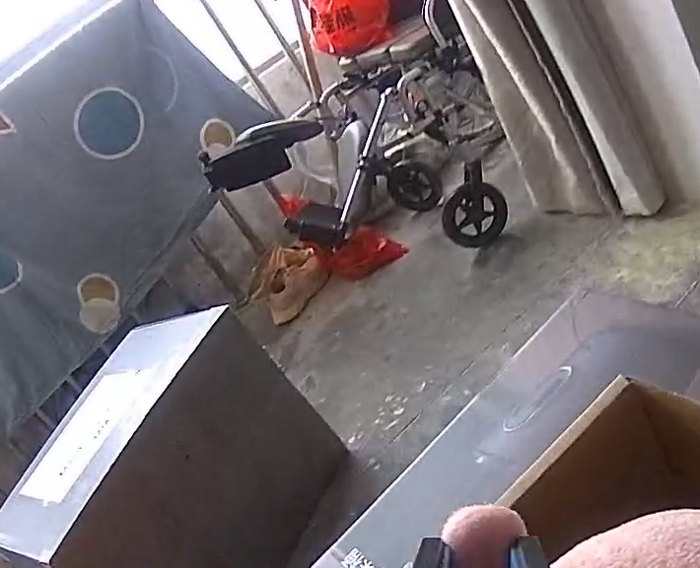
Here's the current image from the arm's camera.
**Question:** Please report how much more distance separates the camera from the surface at (430, 322) than from the surface at (118, 463). In m, please.
**Answer:** 0.57 metres

**Question:** Please report how much more distance separates the camera from the surface at (262, 289) than from the surface at (670, 46). In m, please.
**Answer:** 0.89 metres

**Question:** Please report how much more distance separates the camera from the surface at (46, 158) than from the surface at (488, 300). In m, please.
**Answer:** 0.45 metres

**Question:** What distance is the surface at (32, 126) from the camera at (m)?
**Answer:** 2.06 metres

